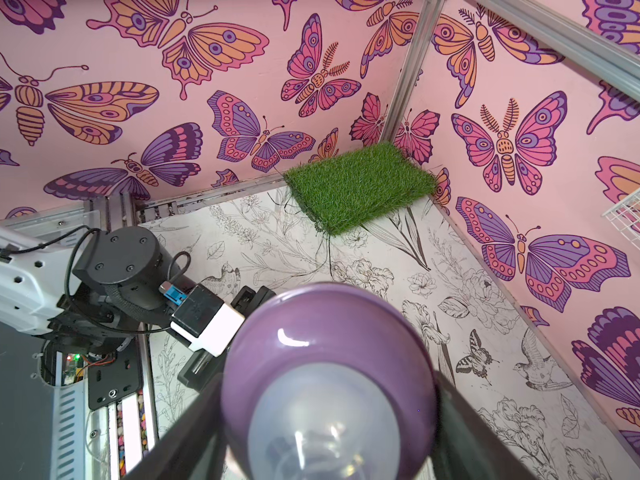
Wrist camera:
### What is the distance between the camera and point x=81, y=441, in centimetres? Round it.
41

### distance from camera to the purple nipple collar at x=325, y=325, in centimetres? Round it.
7

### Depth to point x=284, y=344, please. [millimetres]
74

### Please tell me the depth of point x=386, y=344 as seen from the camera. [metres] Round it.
0.07

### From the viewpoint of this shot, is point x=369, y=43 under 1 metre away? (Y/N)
Y

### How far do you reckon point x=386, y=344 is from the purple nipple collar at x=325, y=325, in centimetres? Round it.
2

